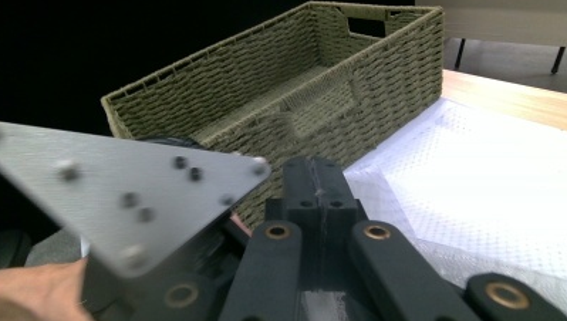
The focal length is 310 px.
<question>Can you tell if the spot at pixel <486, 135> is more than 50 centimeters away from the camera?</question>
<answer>no</answer>
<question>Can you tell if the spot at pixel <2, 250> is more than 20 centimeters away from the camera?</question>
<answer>yes</answer>
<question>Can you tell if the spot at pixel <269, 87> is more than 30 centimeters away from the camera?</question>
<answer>yes</answer>
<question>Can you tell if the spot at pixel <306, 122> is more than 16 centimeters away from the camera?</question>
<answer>yes</answer>
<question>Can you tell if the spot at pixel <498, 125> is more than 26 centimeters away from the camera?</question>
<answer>yes</answer>
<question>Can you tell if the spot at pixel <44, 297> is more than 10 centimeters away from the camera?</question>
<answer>yes</answer>
